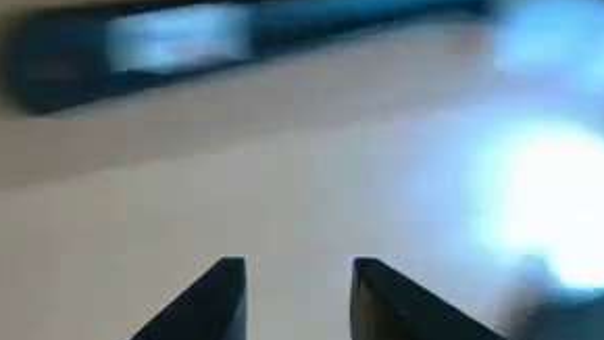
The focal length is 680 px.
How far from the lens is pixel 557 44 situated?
0.933ft

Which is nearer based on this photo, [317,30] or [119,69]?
[119,69]

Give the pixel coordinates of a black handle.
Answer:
(248, 13)

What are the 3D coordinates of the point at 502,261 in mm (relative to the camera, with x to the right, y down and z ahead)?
(85, 39, 299)

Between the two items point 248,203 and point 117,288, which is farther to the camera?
point 248,203

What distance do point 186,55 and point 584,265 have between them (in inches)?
10.47

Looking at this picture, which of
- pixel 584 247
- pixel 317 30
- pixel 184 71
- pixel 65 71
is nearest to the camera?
pixel 65 71

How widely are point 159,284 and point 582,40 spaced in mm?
212

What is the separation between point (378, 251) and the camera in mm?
240

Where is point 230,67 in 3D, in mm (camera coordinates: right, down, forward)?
(-19, -27, 175)

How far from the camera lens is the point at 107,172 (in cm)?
16.1

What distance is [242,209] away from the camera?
7.61 inches

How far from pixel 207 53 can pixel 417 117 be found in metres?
0.093

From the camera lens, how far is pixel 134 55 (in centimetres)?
15.5

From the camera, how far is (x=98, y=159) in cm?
15.9

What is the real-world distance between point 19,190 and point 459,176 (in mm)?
168

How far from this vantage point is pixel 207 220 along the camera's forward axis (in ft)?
0.610

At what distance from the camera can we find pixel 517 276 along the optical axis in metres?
0.311
